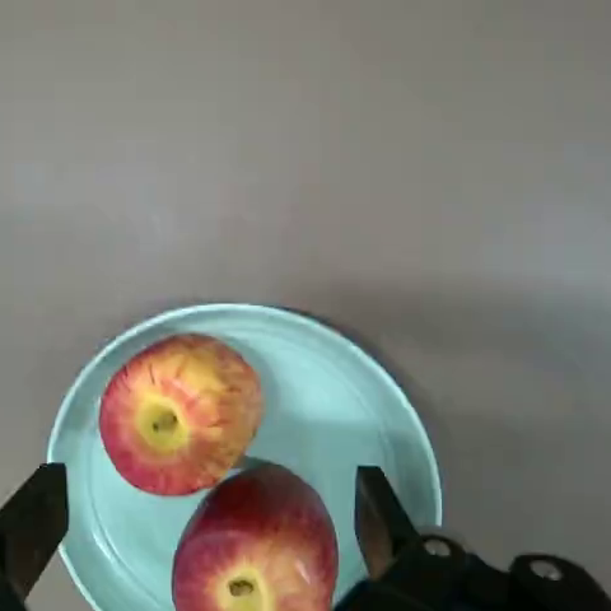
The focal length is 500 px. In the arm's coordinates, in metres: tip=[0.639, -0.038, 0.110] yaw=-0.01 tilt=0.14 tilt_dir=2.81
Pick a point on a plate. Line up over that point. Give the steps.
Plate: at (120, 560)
Spot straight below the gripper: (238, 424)
Error right in the image ≈ -0.074 m
Error up in the image ≈ -0.095 m
Image right, in the arm's axes = (cos(yaw), sin(yaw)) = (cos(-0.01), sin(-0.01)) = (1.000, -0.010)
Image up, in the arm's axes = (-sin(yaw), cos(yaw)) = (0.010, 1.000)
Move = error right * image right + error up * image up = -0.074 * (1.000, -0.010) + (-0.095) * (0.010, 1.000) = (-0.075, -0.094) m
Goal = tip + move = (0.639, -0.038) + (-0.075, -0.094) = (0.564, -0.132) m
Distance to move = sqrt((-0.075)^2 + (-0.094)^2) = 0.120 m
Lined up before the move (within 0.02 m)? 0.120 >= 0.02, so no
